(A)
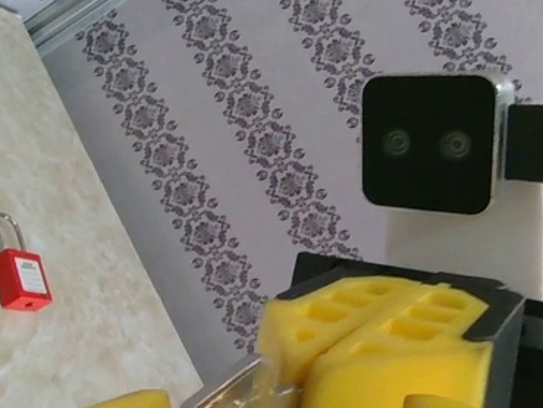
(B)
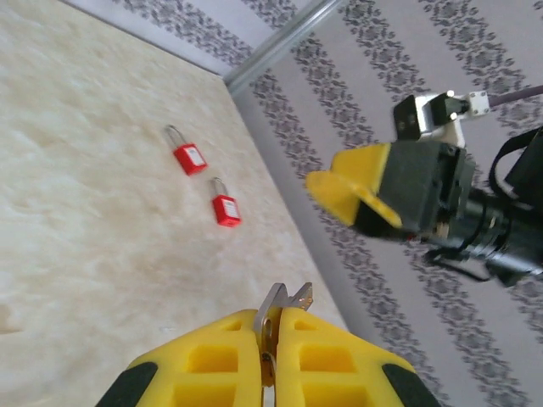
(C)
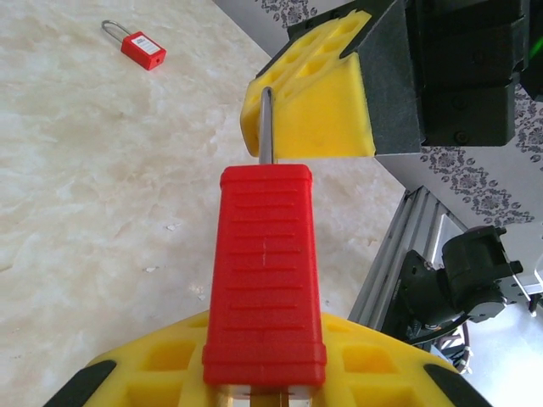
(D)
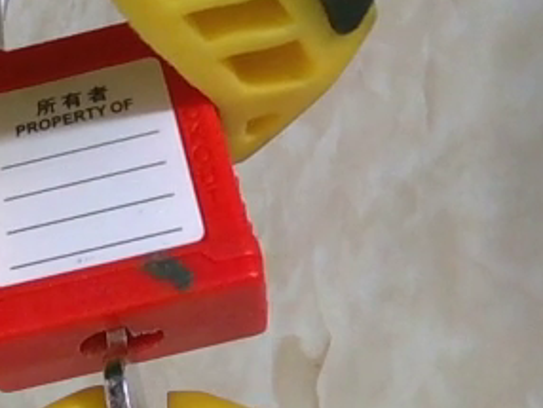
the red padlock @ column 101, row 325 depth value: 9 centimetres
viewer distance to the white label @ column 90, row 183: 9 centimetres
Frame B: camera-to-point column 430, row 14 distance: 65 centimetres
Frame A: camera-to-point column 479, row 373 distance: 11 centimetres
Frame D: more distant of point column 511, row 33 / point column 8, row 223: Point column 511, row 33
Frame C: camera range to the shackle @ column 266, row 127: 10 centimetres
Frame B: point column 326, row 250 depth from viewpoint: 79 centimetres
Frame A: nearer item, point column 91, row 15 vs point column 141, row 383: Point column 141, row 383
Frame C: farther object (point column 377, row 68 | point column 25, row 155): Point column 25, row 155
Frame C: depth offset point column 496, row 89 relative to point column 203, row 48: -43 centimetres
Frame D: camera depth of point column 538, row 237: 21 centimetres
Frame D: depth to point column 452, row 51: 24 centimetres
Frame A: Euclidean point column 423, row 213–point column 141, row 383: 47 centimetres
